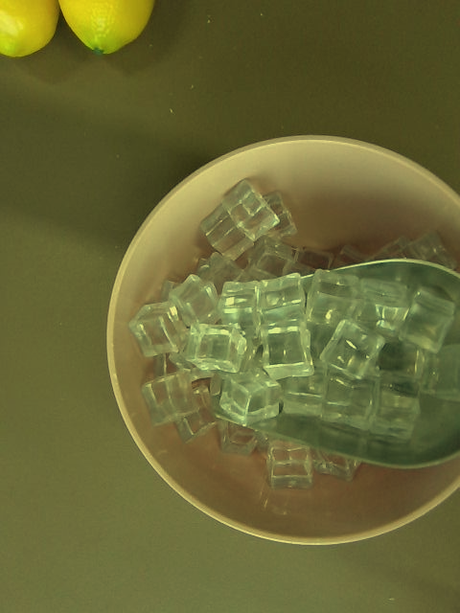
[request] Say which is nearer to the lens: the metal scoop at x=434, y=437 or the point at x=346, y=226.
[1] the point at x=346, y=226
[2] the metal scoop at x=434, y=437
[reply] [2]
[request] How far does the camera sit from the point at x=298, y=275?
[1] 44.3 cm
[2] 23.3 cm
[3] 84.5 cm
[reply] [2]
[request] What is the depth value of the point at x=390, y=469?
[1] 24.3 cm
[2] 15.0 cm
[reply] [1]
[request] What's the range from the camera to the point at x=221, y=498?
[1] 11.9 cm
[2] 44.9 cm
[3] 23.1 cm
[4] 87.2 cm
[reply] [3]
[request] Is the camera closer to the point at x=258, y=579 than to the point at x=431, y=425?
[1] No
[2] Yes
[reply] [1]
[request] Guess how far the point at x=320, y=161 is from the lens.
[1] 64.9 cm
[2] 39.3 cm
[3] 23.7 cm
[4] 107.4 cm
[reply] [3]
